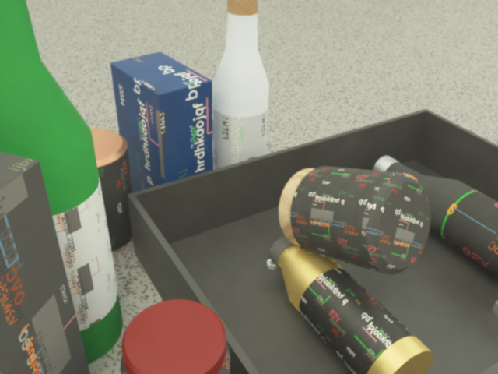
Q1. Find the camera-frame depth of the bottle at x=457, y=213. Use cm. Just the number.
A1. 49.1

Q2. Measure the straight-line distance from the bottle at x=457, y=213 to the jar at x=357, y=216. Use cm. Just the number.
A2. 17.7

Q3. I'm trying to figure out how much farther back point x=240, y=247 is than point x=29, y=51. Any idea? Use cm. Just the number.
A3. 23.4

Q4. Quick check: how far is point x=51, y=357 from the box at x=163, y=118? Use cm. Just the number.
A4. 23.5

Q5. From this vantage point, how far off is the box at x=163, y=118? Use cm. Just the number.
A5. 45.8

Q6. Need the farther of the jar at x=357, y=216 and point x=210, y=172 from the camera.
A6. point x=210, y=172

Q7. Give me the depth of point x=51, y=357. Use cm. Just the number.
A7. 29.2

